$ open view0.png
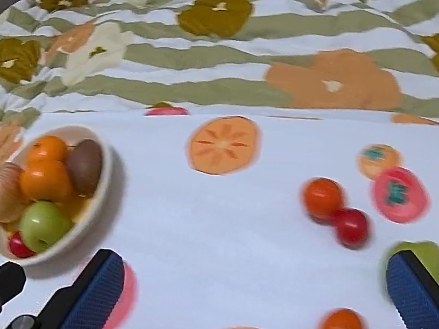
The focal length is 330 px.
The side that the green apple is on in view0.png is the left.
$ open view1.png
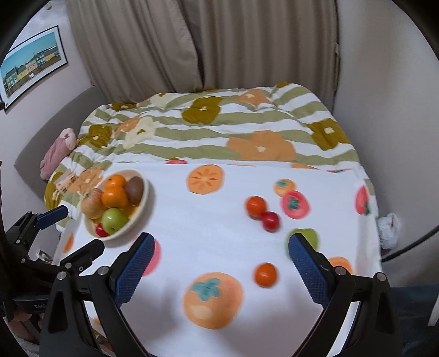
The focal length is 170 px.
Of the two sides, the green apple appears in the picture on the left.
